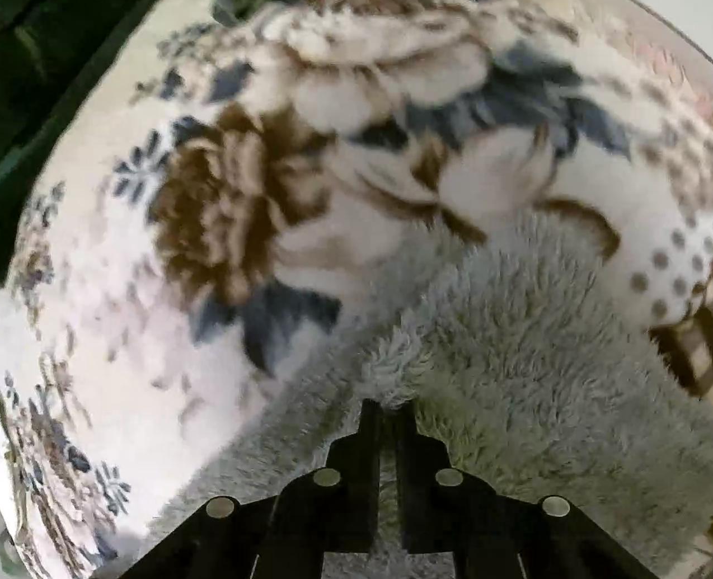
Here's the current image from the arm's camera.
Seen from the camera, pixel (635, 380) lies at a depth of 13.9 centimetres.
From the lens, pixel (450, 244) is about 17.3 centimetres away.
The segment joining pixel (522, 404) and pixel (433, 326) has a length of 6.3 centimetres.
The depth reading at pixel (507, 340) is 16.5 centimetres.
